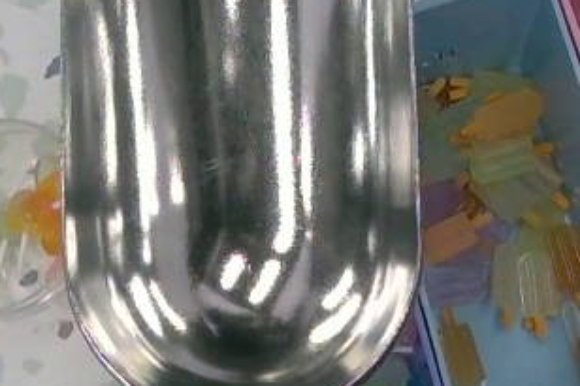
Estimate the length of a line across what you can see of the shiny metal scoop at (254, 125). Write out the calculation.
Physical size ~ 5.7 cm
Edges: (65, 128), (414, 123)
Apparent size = sqrt((414 - 65)**2 + (128 - 123)**2) = 349 px
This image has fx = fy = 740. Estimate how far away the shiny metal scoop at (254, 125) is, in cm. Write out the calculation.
Distance = focal length * physical size / apparent size = 740 * 5.7 / 349 = 12.1 cm
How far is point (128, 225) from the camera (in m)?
0.116
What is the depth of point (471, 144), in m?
0.314
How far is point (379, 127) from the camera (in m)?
0.116
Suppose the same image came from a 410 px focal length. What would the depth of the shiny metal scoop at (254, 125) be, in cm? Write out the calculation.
Distance = focal length * physical size / apparent size = 410 * 5.7 / 349 = 6.7 cm
